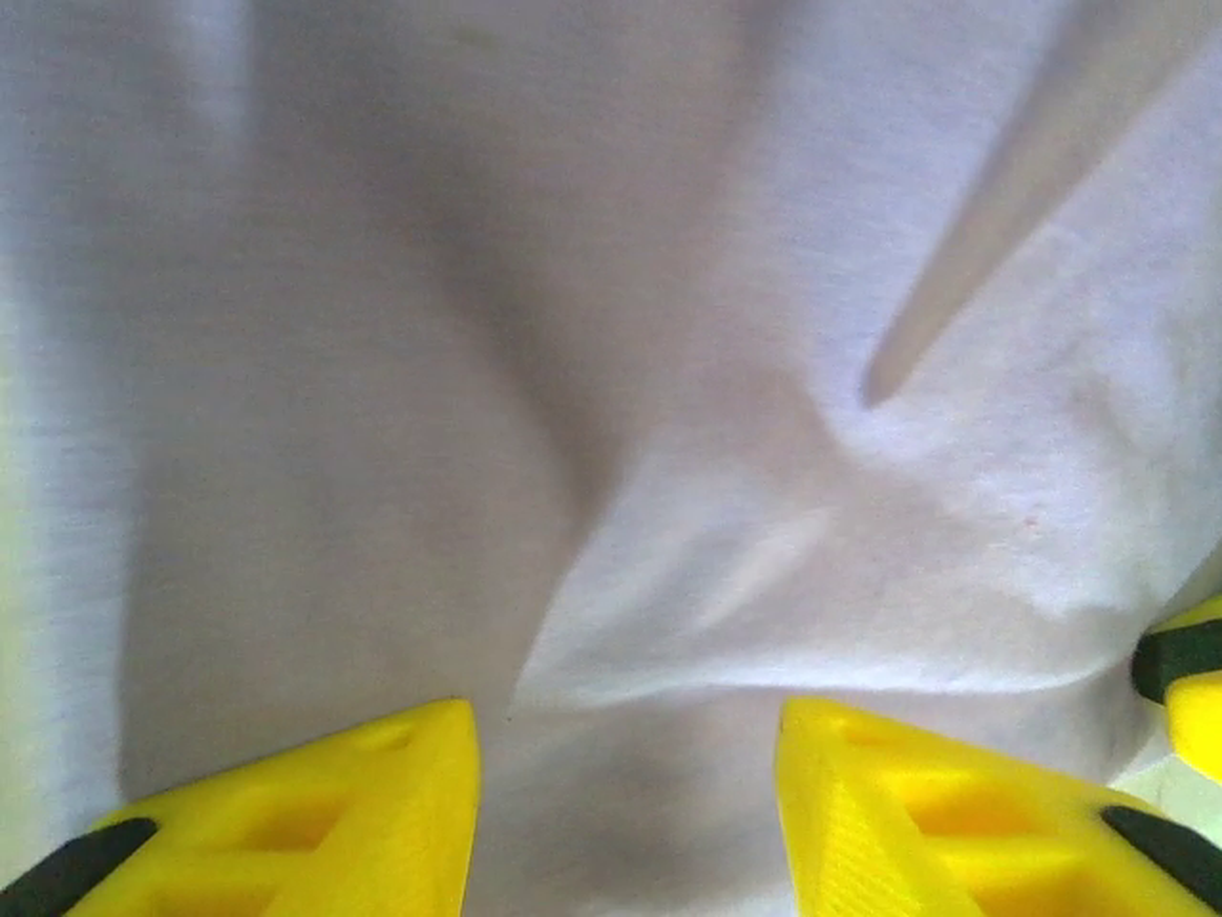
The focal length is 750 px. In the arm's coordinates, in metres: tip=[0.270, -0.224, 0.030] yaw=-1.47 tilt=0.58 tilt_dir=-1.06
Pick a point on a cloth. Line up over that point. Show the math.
Cloth: at (621, 373)
Going straight down, the gripper lands at: (573, 688)
Error right in the picture ≈ 0.007 m
Error up in the picture ≈ 0.043 m
Picture right, in the arm's axes = (cos(yaw), sin(yaw)) = (cos(-1.47), sin(-1.47)) = (0.101, -0.995)
Picture up, in the arm's axes = (-sin(yaw), cos(yaw)) = (0.995, 0.101)
Move = error right × picture right + error up × picture up = 0.007 × (0.101, -0.995) + 0.043 × (0.995, 0.101) = (0.043, -0.003) m
Goal = tip + move = (0.270, -0.224) + (0.043, -0.003) = (0.313, -0.227) m
Length of the move = √(0.043² + (-0.003)²) = 0.043 m
Lined up before the move (within 0.02 m)? 0.043 ≥ 0.02, so no
